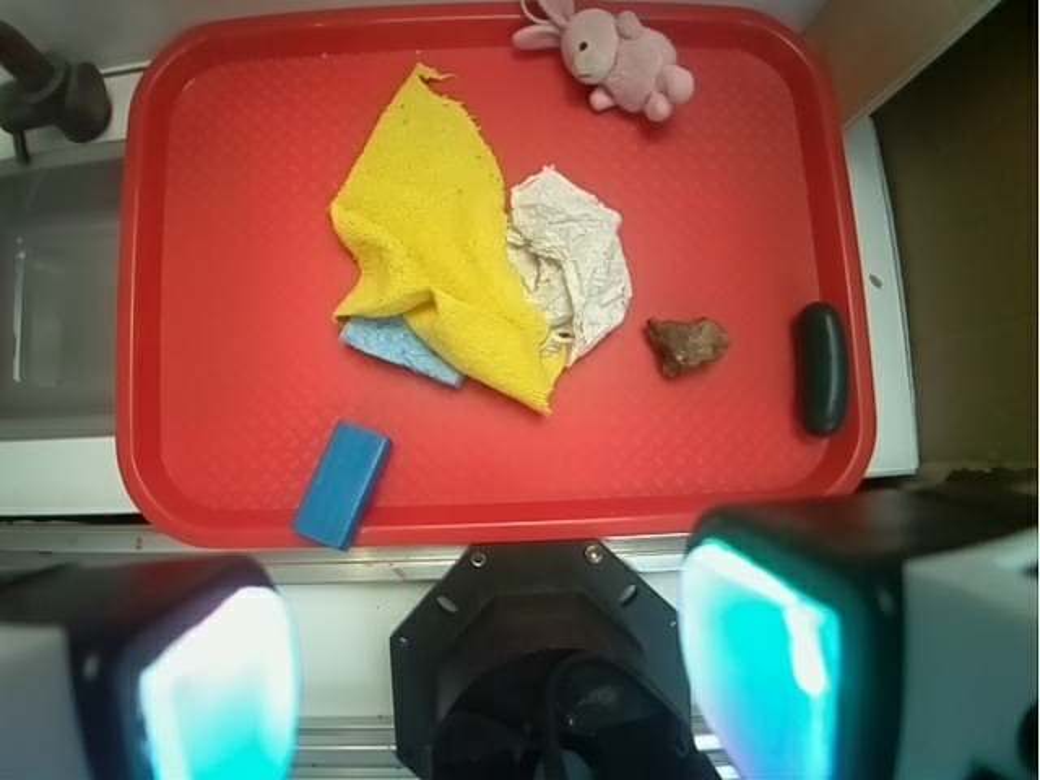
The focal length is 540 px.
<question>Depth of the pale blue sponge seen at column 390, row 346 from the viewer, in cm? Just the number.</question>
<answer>29.4</answer>
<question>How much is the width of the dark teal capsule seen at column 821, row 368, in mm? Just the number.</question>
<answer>26</answer>
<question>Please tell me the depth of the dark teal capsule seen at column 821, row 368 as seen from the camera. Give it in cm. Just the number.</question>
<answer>29.0</answer>
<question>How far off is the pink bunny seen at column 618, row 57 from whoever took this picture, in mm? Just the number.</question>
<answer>296</answer>
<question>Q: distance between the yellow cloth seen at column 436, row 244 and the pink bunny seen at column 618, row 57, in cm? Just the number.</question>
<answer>15.1</answer>
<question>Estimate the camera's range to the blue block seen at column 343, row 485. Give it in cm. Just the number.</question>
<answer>27.8</answer>
